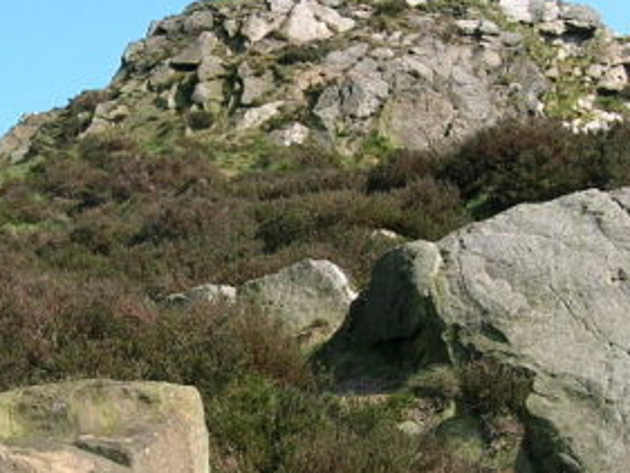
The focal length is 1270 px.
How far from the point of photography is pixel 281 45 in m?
26.2

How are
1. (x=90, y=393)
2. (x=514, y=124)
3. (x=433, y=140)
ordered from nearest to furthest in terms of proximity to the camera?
(x=90, y=393)
(x=514, y=124)
(x=433, y=140)

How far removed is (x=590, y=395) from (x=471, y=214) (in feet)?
20.7

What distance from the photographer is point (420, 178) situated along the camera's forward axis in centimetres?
1650

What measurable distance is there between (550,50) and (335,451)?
71.9 ft

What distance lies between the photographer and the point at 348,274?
1228 centimetres

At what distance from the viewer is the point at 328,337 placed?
34.8 ft

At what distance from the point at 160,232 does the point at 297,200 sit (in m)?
1.85

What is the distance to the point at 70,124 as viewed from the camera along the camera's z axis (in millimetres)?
25982

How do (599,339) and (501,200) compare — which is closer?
(599,339)

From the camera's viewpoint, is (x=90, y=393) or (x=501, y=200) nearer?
(x=90, y=393)

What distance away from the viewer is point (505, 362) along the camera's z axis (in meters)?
9.10

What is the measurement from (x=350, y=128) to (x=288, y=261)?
36.9 ft

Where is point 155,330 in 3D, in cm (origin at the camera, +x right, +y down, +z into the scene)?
(-116, 69, 922)

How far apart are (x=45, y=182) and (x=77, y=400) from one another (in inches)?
650

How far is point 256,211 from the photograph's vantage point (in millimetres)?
16330

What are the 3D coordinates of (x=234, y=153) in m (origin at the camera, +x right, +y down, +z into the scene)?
(-1.46, -1.50, 22.94)

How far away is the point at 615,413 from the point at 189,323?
10.00 ft

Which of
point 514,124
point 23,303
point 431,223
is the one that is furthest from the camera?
point 514,124

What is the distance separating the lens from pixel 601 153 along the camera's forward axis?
52.6 feet

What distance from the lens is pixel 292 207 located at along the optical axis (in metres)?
15.4

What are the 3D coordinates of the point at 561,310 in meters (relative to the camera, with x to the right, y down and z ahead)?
(1.82, 0.55, 9.57)

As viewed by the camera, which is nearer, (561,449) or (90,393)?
(90,393)
